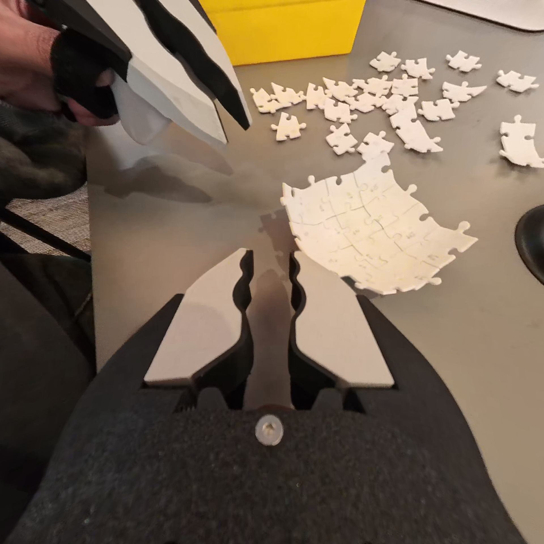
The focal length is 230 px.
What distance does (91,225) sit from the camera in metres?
0.20

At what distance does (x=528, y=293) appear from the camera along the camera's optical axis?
0.527 feet

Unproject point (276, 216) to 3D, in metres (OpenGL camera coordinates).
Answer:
(0.004, 0.048, -0.197)

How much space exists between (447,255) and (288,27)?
29.8cm

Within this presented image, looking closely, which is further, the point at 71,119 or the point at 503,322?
the point at 71,119

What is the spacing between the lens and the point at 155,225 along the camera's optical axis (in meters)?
0.20

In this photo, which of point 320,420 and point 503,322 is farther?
point 503,322

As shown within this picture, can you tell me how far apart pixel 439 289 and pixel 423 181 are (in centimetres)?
10.1

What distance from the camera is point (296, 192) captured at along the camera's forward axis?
169 mm

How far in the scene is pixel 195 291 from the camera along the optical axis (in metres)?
0.09

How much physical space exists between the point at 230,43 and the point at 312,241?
0.27 m

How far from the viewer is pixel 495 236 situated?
0.18 meters

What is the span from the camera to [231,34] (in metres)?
0.26

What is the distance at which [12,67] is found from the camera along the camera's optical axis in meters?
0.14

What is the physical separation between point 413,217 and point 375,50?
261 millimetres

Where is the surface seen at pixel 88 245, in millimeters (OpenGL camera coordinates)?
(-791, 114, -982)

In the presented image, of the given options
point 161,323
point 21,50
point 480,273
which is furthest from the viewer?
point 480,273
